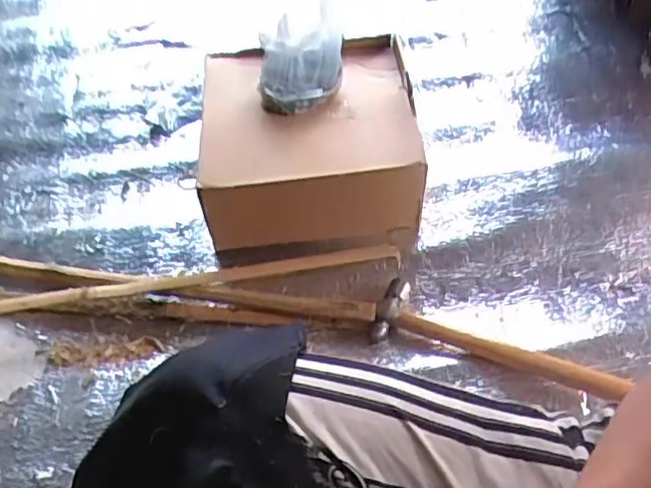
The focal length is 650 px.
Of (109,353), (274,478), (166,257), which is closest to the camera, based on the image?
(274,478)

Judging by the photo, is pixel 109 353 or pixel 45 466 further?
pixel 109 353

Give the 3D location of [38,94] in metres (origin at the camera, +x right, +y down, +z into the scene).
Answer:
(-0.409, -0.213, 0.914)

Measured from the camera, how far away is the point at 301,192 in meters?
0.71

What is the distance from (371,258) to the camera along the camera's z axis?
2.438 ft

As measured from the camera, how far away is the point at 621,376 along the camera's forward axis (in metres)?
0.64

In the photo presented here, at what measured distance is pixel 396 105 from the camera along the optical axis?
30.03 inches

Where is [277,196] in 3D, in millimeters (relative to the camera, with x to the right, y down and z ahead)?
(-53, -53, 722)

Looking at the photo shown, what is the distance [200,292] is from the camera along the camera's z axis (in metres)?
0.72

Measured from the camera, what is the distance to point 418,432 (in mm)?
481

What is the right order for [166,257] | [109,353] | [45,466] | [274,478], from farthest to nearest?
[166,257] > [109,353] > [45,466] > [274,478]

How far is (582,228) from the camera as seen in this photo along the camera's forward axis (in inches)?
29.88

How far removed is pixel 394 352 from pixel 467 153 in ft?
1.04

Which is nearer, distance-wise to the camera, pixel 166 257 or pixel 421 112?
pixel 166 257

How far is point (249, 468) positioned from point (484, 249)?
1.338ft

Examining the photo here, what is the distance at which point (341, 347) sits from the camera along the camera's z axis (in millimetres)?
700

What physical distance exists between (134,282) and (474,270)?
1.276ft

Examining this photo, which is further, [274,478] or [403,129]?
[403,129]

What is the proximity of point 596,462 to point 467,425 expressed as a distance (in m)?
0.14

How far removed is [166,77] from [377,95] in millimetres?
317

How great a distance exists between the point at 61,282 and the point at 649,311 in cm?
65.8

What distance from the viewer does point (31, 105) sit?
903 millimetres

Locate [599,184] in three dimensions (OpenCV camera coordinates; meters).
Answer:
(0.329, -0.072, 0.782)
